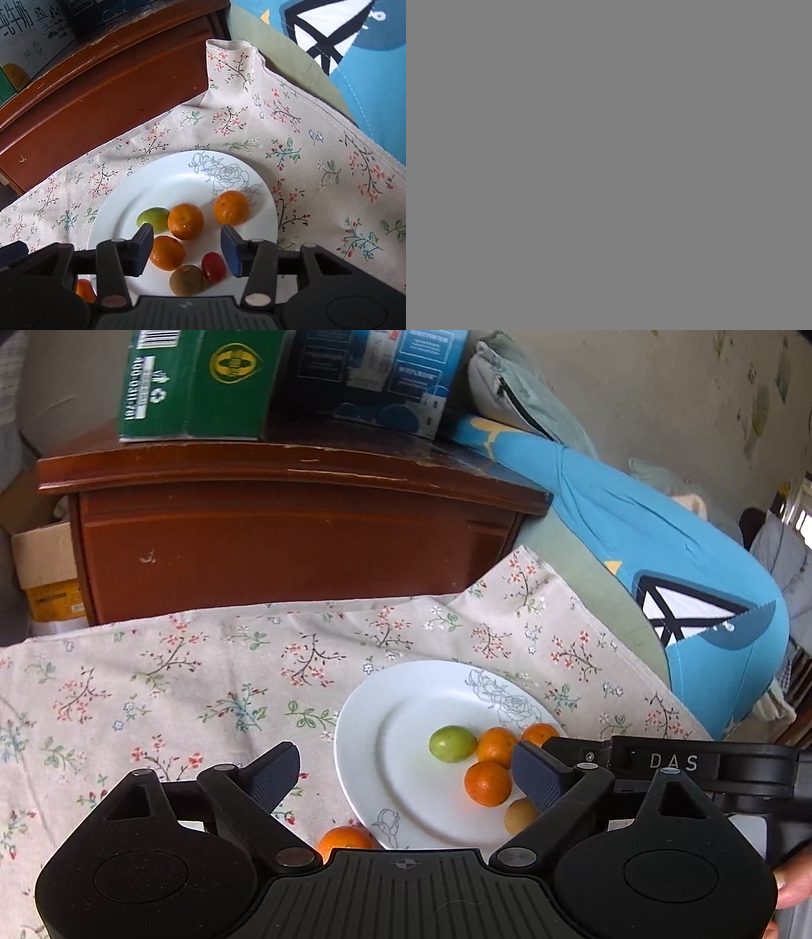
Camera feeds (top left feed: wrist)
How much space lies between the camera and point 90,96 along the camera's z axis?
12.53 inches

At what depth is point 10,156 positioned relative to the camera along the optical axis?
1.076 ft

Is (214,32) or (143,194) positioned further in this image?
(214,32)

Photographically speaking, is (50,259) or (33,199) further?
(33,199)

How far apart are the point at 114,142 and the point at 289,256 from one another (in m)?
0.348

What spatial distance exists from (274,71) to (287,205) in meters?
0.143

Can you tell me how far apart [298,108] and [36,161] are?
0.406 metres

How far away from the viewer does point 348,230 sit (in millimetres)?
181

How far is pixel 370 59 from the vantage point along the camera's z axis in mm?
108

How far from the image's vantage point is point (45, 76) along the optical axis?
26.0 centimetres

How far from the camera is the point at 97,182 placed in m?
0.334

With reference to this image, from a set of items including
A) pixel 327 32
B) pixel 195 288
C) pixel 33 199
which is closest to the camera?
pixel 327 32

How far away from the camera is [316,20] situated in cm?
13.6

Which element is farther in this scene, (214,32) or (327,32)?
(214,32)

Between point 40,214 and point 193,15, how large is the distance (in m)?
0.383

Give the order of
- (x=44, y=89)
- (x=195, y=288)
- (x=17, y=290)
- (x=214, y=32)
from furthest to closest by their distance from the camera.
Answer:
(x=214, y=32) > (x=44, y=89) > (x=195, y=288) > (x=17, y=290)

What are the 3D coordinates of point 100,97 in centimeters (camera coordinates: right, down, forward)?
(-14.8, -10.0, 32.5)

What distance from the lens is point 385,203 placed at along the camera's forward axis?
0.137 metres

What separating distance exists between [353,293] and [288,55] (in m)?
0.204

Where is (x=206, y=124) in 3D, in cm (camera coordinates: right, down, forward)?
(0.5, -5.7, 33.7)

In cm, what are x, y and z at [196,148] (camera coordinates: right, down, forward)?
(-0.9, -2.1, 32.3)

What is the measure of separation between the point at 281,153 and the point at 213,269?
0.485ft

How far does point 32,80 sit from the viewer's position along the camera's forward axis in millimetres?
273
